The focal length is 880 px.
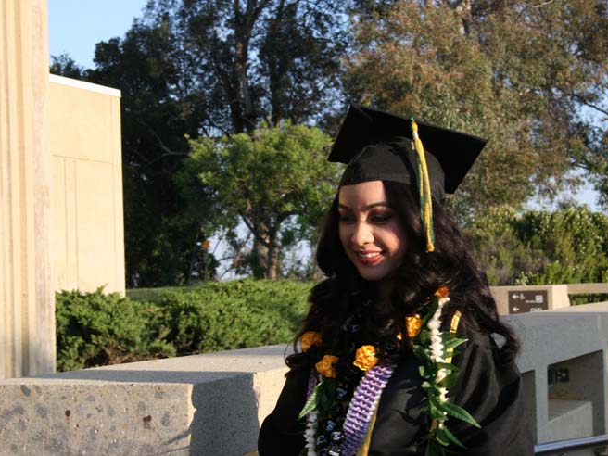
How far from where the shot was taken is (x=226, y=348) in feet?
25.4

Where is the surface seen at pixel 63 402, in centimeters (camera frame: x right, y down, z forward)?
(-74, 54, 273)

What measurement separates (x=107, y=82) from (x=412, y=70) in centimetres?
1590

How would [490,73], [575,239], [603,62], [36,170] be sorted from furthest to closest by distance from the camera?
[603,62]
[490,73]
[575,239]
[36,170]

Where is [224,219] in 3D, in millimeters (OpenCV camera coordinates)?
(-2239, -249, 24982)

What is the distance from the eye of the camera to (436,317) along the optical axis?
2.18 metres

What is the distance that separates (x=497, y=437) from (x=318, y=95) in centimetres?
3005

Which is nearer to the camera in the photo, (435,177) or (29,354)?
(435,177)

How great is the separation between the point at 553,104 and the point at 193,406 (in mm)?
29487

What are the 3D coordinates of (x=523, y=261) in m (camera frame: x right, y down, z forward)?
(3.64, 0.56, 14.71)

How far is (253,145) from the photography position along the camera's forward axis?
22296 mm

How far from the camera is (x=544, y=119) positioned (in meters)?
29.1

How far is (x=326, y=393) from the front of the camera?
7.50ft

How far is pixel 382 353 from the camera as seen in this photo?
7.36 feet

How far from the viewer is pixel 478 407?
2.05m

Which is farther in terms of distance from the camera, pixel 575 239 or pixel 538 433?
pixel 575 239

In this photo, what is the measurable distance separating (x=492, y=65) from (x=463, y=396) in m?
24.1

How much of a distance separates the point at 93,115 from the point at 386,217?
1077 centimetres

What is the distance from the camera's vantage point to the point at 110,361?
23.6 feet

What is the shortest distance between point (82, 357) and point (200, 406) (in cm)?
493

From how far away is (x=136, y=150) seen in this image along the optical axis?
109 feet

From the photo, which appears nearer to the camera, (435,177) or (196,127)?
(435,177)

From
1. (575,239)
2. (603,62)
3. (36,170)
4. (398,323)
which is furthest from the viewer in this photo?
(603,62)
